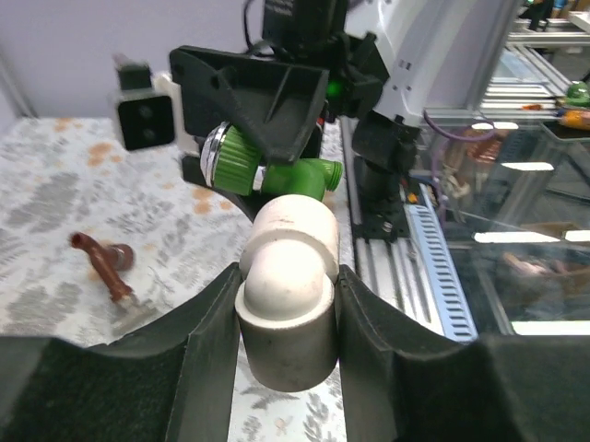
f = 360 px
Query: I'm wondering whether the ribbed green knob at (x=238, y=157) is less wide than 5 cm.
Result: yes
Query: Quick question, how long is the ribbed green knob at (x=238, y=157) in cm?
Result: 3.1 cm
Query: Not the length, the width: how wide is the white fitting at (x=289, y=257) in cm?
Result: 3.2 cm
